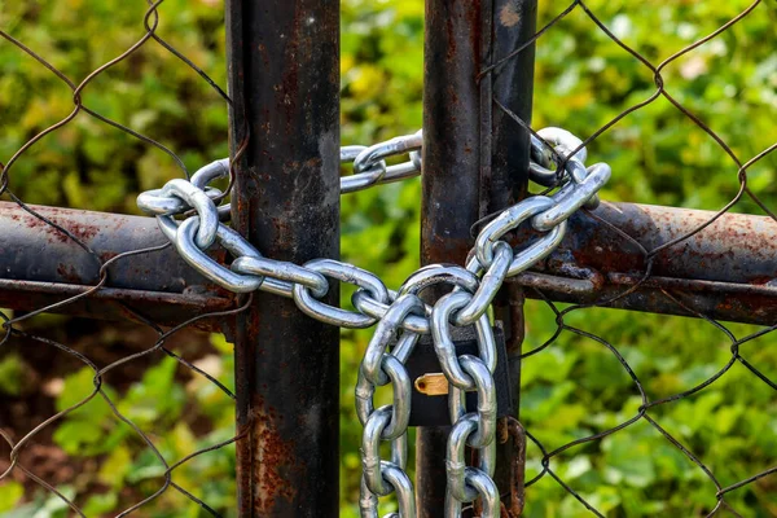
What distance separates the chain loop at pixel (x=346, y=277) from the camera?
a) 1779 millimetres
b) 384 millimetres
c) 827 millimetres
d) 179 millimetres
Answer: c
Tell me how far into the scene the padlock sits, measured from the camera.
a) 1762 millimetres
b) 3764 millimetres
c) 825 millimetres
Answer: c
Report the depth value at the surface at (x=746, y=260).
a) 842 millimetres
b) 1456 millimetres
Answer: a
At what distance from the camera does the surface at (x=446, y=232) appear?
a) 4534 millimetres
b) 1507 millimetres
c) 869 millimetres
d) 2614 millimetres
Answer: c
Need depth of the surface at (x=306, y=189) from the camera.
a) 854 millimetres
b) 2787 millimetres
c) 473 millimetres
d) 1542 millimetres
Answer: a
